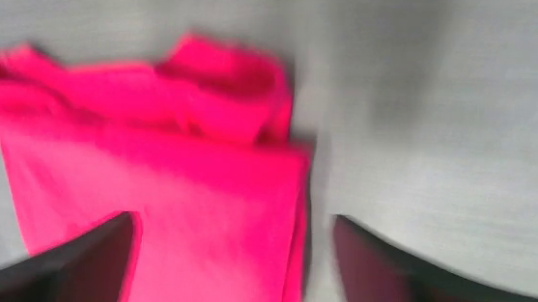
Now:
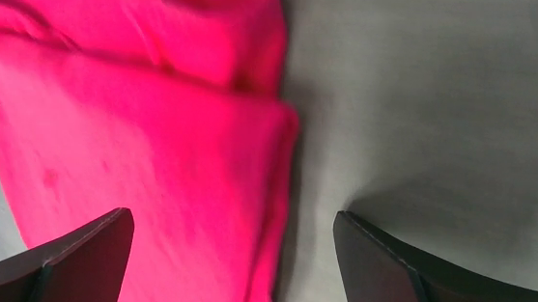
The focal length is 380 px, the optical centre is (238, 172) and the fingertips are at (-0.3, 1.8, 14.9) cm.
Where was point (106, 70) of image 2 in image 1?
[135, 136]
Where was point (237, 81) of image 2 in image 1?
[259, 137]
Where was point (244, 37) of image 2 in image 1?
[267, 110]
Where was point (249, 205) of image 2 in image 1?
[278, 225]
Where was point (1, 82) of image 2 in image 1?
[27, 153]
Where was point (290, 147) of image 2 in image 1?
[304, 179]
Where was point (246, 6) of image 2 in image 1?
[268, 91]
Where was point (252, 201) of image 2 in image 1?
[280, 222]
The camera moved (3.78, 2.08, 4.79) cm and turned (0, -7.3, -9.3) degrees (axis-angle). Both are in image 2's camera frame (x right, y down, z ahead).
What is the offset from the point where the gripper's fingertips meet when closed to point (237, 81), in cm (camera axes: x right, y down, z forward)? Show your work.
Match in image 1: (259, 137)
Lens distortion: small
Corrected for the turn = (259, 137) rotated by (0, 7.3, 9.3) degrees = (313, 144)
Disparity in x = 313 − 237 = 76 px
Pixels from centre = 313 − 238 = 75 px
Depth = (focal length × move right − pixels from centre × move ahead) / disparity = (380 × 3.78 − 75 × 4.79) / 76 = (1436.4 − 359.25) / 76 = 1077.15 / 76 = 14.2 cm
Right of the camera = (x − centre x) × depth / focal length = (237 − 238) × 14.2 / 380 = 0.0 cm
Down from the camera = (y − centre y) × depth / focal length = (81 − 172) × 14.2 / 380 = -3.4 cm
From the fingertips = (right, down, depth) − fingertips = (0.0, -3.4, 14.2) − (-0.3, 1.8, 14.9) = (0.3, -5.2, -0.7) cm
Between the fingers? no
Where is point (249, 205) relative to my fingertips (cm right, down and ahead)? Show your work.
Match in image 1: (278, 225)
Lens distortion: small
Corrected for the turn = (278, 225) rotated by (0, 7.3, 9.3) degrees = (318, 236)
Disparity in x = 318 − 249 = 69 px
Pixels from centre = 318 − 238 = 80 px
Depth = (focal length × move right − pixels from centre × move ahead) / disparity = (380 × 3.78 − 80 × 4.79) / 69 = (1436.4 − 383.2) / 69 = 1053.2 / 69 = 15.3 cm
Right of the camera = (x − centre x) × depth / focal length = (249 − 238) × 15.3 / 380 = 0.4 cm
Down from the camera = (y − centre y) × depth / focal length = (205 − 172) × 15.3 / 380 = 1.3 cm
From the fingertips = (right, down, depth) − fingertips = (0.4, 1.3, 15.3) − (-0.3, 1.8, 14.9) = (0.7, -0.5, 0.4) cm
Between the fingers? maybe
